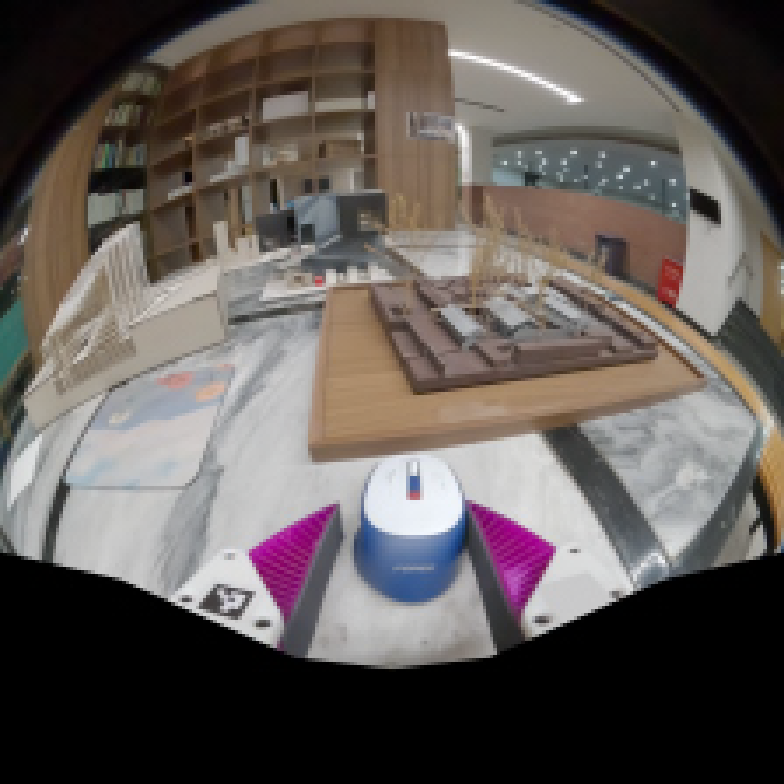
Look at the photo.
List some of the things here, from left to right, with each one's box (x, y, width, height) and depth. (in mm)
white architectural model: [214, 220, 52, 50], 1256 mm
black monitor: [256, 210, 38, 42], 599 mm
white architectural model: [259, 262, 133, 39], 620 mm
black monitor: [340, 189, 48, 49], 518 mm
brown architectural model: [371, 276, 287, 116], 368 mm

